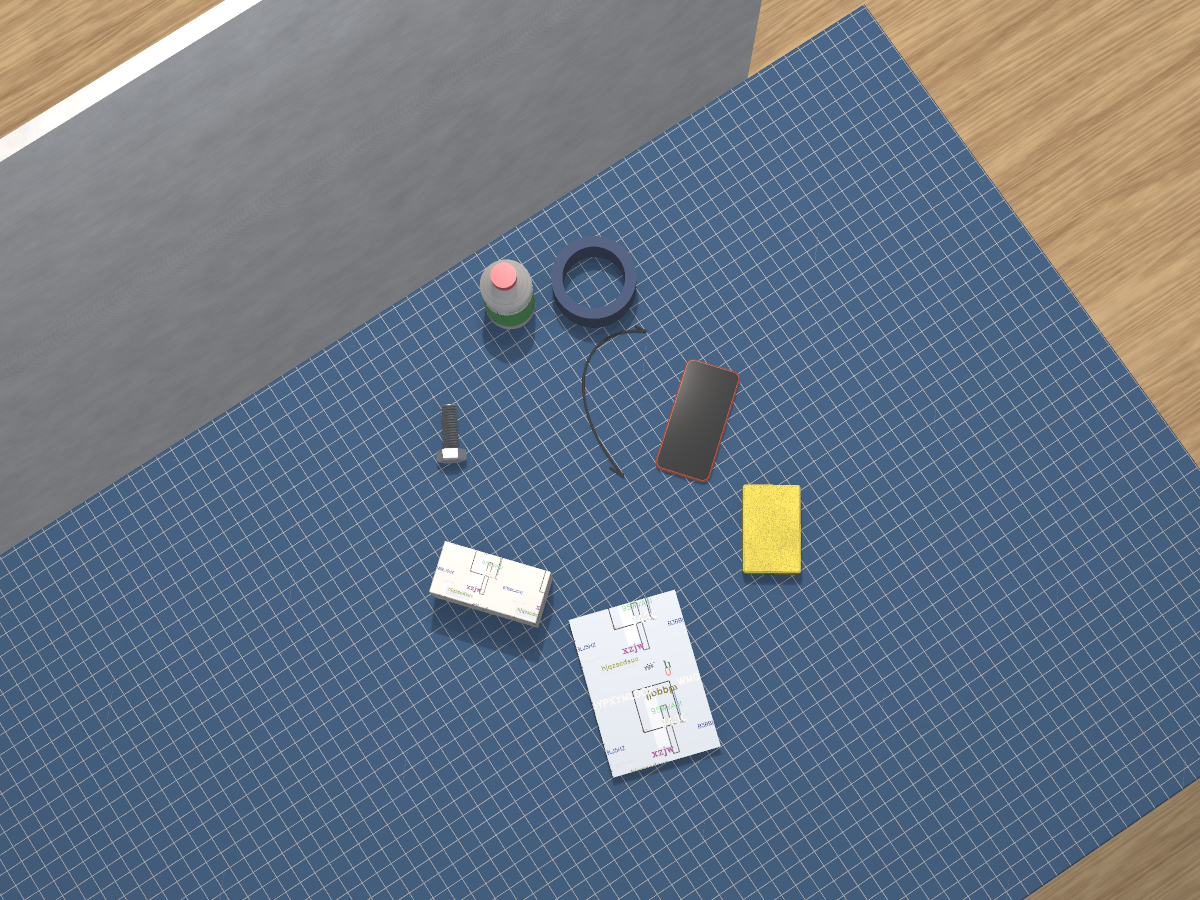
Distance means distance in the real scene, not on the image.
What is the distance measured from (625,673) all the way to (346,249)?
2.648ft

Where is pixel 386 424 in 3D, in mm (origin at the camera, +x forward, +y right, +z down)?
(2333, -259, -31)

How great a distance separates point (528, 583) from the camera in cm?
222.6

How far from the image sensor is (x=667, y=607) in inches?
89.68

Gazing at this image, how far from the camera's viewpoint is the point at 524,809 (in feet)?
7.400

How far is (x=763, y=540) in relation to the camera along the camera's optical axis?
89.79 inches

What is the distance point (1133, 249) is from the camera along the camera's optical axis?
3171 millimetres

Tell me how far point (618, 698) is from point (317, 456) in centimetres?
46.7

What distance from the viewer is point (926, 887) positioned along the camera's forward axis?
2.236m

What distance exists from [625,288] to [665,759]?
56.2cm

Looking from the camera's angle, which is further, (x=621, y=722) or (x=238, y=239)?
(x=238, y=239)

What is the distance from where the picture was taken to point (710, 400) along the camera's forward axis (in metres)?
2.326

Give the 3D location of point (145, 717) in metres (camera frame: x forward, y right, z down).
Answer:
(2.278, -0.539, 0.317)

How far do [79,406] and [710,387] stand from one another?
901mm

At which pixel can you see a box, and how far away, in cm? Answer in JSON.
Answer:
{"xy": [491, 584], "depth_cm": 222.6}

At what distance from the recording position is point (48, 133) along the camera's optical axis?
73.85 inches

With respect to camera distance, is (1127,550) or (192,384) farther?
(192,384)

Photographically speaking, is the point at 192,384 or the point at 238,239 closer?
the point at 238,239
